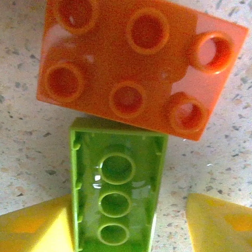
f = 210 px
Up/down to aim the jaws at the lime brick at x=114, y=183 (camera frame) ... up
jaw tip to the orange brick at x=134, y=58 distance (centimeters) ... 6.6
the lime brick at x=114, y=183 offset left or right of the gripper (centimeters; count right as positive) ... -0.7
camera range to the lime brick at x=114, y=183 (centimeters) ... 7.2
